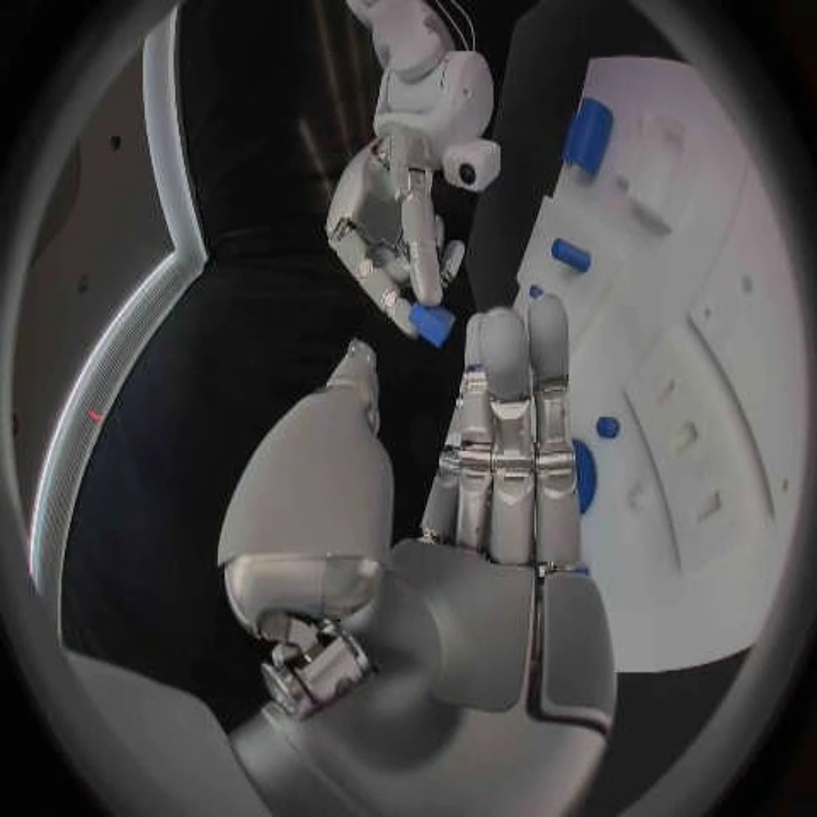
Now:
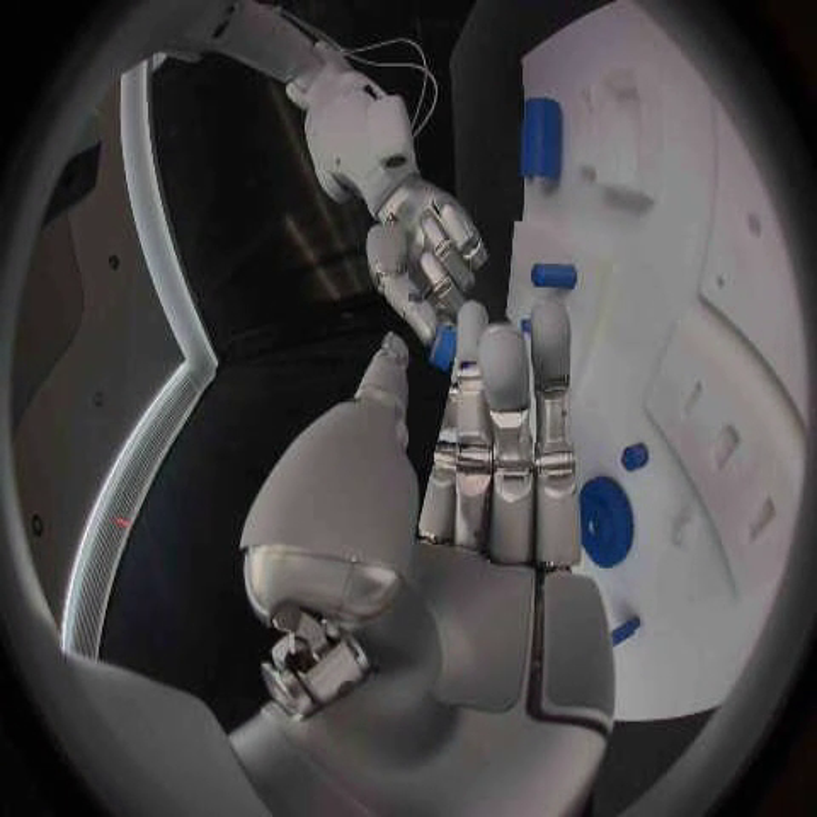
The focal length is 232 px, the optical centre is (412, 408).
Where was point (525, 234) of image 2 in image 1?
[552, 209]
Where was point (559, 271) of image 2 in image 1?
[576, 253]
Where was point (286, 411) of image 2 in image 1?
[273, 318]
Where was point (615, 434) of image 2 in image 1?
[593, 405]
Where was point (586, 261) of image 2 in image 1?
[601, 253]
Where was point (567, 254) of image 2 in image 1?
[587, 241]
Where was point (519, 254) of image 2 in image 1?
[543, 224]
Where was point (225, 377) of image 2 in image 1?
[213, 273]
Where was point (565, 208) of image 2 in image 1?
[594, 202]
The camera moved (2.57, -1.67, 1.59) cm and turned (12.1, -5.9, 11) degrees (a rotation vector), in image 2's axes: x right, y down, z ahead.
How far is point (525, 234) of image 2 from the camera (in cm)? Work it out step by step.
Match in image 1: (552, 209)
Lens distortion: too large to triangulate
Depth ≈ 21.8 cm
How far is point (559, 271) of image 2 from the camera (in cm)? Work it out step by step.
Match in image 1: (576, 253)
Lens distortion: too large to triangulate
Depth ≈ 15.0 cm
